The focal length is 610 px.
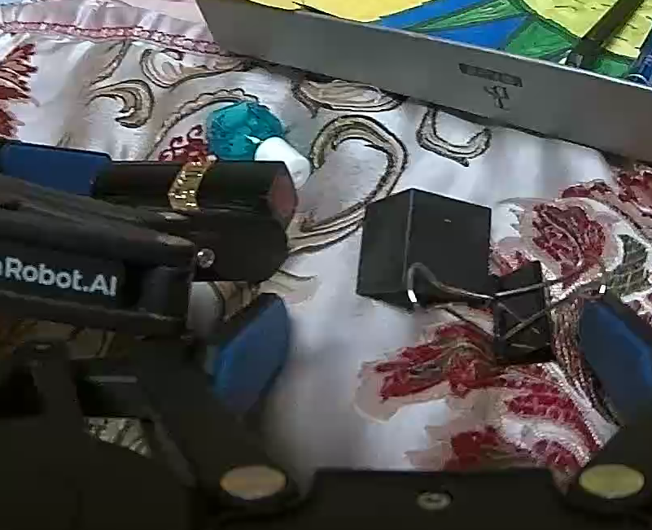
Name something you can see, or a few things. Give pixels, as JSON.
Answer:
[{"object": "binder clip", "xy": [523, 313]}, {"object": "tray", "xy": [605, 126]}, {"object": "cube", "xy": [426, 252]}]

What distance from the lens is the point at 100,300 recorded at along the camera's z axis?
114 millimetres

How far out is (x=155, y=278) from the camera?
0.389 feet

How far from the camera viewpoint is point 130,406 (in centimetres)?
8.5

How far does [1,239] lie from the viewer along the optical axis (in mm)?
107

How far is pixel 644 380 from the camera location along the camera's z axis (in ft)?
0.301

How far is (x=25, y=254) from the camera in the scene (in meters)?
0.109

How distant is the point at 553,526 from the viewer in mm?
54

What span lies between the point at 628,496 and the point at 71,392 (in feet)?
0.236

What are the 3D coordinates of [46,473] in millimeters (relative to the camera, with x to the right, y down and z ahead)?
(-32, 24, 61)

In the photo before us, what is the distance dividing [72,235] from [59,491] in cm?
6.2

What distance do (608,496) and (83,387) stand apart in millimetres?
72

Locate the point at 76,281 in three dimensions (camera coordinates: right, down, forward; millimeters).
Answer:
(-48, 4, 113)

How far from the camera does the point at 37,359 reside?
0.293 ft
